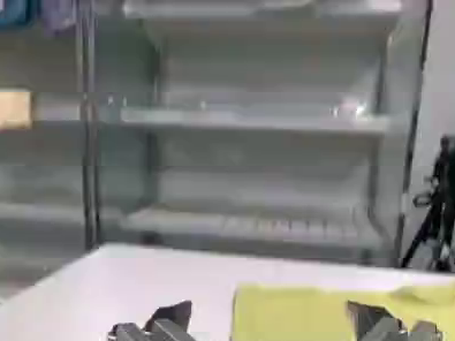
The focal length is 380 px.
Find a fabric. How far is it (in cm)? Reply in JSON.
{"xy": [1, 106], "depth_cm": 130.4}
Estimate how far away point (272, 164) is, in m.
1.593
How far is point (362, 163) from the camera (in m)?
1.544
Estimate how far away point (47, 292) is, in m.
0.611
